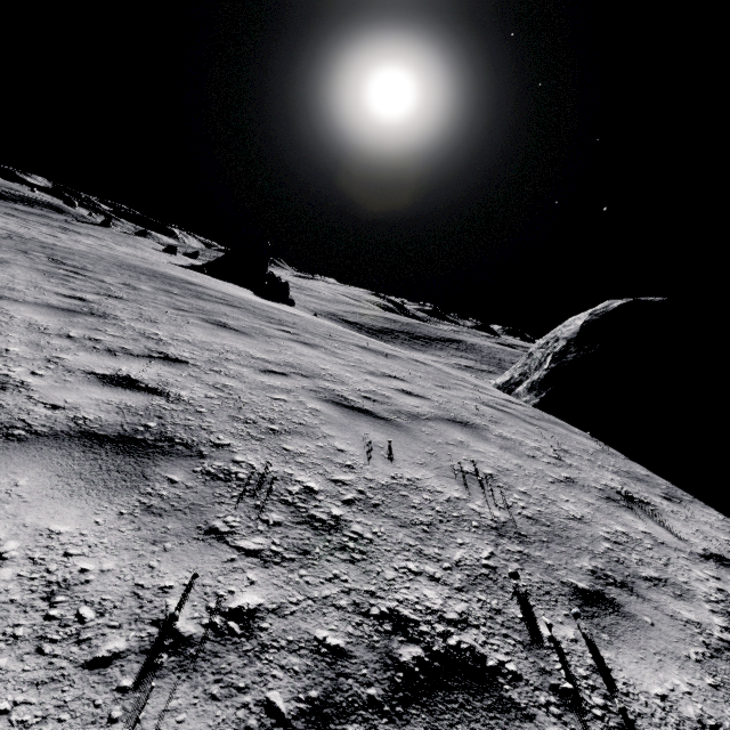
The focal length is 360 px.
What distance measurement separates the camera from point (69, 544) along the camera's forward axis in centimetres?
154

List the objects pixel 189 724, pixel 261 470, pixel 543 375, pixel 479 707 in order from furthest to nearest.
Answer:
pixel 543 375, pixel 261 470, pixel 479 707, pixel 189 724

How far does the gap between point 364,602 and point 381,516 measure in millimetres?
756

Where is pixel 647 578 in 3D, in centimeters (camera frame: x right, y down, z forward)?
(208, 158, 269)

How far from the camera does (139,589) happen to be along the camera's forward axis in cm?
144

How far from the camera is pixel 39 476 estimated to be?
1.88m

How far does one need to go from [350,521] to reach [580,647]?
1.34 m

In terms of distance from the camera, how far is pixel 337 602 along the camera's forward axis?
1.66 metres

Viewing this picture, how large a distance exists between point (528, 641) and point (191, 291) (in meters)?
12.3

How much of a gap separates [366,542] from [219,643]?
3.24 feet

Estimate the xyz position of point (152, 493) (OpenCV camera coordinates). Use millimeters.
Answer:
(-1172, 707, 2012)

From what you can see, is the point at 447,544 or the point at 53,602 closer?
the point at 53,602

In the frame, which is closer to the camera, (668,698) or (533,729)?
(533,729)

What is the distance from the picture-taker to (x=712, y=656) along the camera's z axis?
2.09 metres

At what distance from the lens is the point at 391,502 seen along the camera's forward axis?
2656 millimetres

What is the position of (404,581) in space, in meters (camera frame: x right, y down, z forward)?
(0.21, 1.15, 1.94)

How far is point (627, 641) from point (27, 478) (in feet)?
10.8

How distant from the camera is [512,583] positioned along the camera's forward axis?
2.19 meters

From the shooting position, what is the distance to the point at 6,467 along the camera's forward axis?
1.87m

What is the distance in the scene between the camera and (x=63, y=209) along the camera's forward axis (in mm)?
58344

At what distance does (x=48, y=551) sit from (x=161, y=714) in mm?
841

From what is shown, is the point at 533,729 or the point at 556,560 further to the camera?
the point at 556,560

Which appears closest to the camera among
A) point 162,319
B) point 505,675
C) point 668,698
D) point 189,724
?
point 189,724
